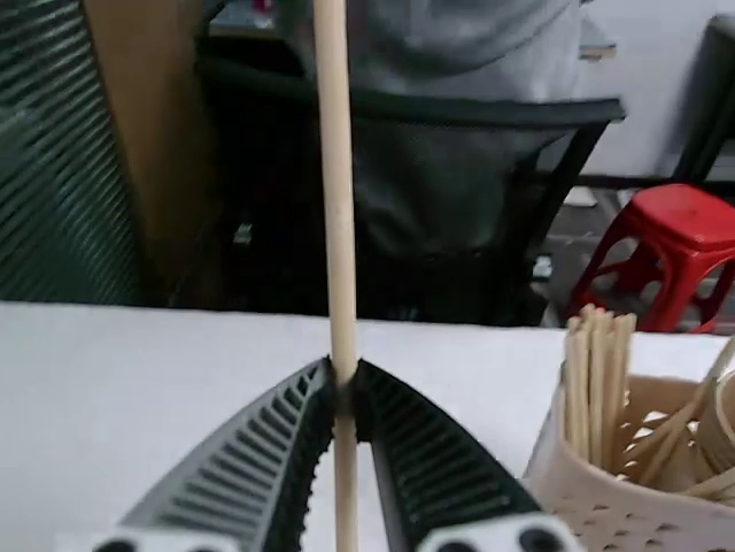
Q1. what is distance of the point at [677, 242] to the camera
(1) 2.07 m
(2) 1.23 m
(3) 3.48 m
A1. 2

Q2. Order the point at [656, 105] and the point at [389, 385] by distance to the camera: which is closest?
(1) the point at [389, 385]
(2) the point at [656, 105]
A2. 1

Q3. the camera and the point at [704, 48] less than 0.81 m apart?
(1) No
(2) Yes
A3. 1

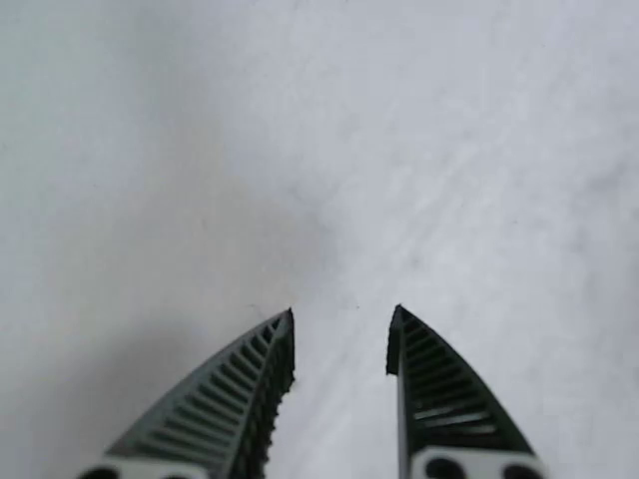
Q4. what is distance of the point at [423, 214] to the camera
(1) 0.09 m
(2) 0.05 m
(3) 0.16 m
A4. 3

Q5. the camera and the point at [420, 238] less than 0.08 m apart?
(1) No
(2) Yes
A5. 1

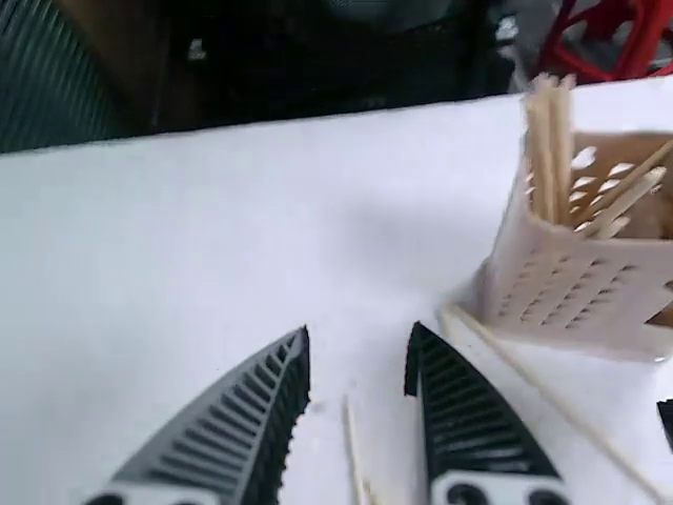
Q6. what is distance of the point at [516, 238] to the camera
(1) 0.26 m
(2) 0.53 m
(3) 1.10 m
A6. 1

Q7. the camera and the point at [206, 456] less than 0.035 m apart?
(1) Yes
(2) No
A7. 2

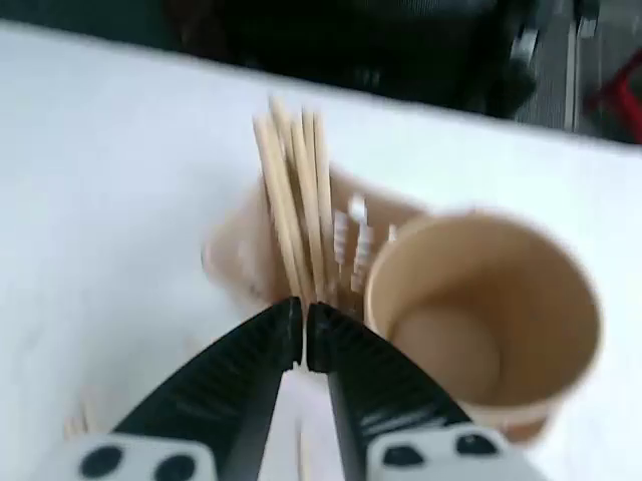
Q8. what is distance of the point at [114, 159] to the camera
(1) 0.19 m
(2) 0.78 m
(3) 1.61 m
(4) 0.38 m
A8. 4

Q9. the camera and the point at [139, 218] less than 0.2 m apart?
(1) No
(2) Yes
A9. 1

